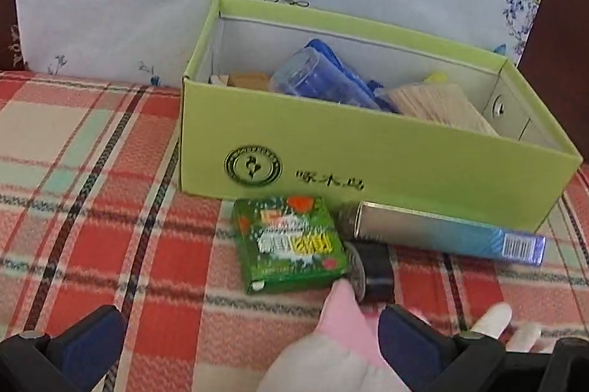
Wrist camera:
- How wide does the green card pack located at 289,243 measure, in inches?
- 2.4 in
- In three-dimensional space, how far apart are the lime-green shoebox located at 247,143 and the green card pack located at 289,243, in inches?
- 2.6 in
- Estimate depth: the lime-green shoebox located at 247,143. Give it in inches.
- 11.2 in
